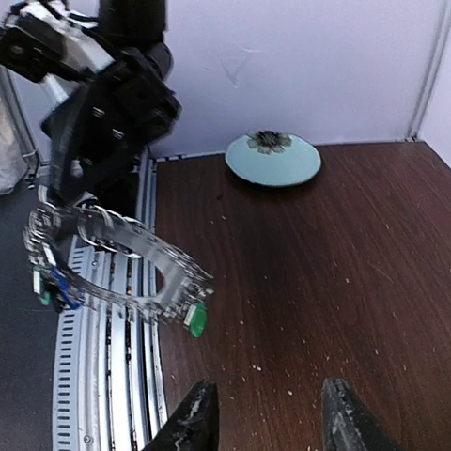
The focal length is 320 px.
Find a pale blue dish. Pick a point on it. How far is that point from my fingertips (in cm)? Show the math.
Where the fingertips would meet: pixel (270, 394), depth ≈ 9.2 cm
Pale blue dish: pixel (268, 159), depth ≈ 66.6 cm
Ahead = object depth - fingertip depth = 66.6 - 9.2 = 57.4 cm
Right of the fingertips ≈ 0.4 cm
Down from the fingertips ≈ -19.0 cm
Distance = √(ahead² + right² + down²) = √(57.4² + 0.4² + (-19.0)²) = 60.5 cm
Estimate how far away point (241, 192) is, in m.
0.60
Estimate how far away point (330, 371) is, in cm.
37.6
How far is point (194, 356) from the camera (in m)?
0.38
